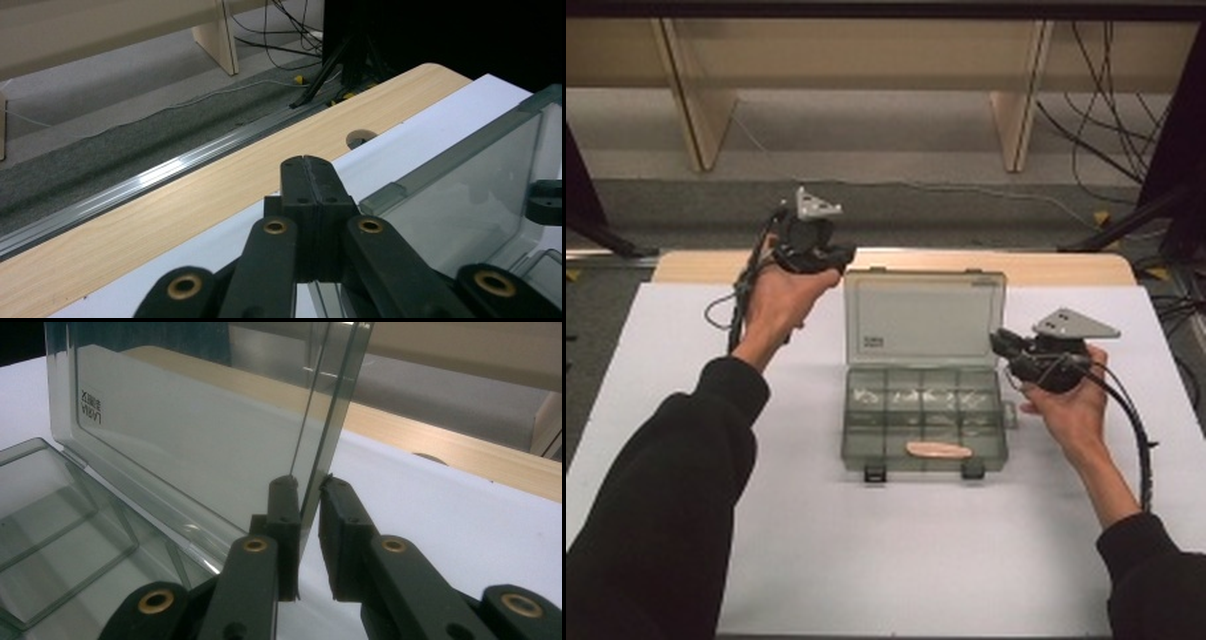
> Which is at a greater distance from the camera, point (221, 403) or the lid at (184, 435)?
The farther one is the lid at (184, 435).
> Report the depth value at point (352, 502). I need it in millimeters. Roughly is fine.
The depth is 82mm.
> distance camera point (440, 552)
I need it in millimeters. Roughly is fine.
It's about 168mm away.
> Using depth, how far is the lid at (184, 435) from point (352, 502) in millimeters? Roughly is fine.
Just about 99mm.
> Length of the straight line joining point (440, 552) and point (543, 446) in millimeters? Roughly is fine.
That's roughly 1511mm.
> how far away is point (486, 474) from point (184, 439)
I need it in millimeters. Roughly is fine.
roughly 251mm
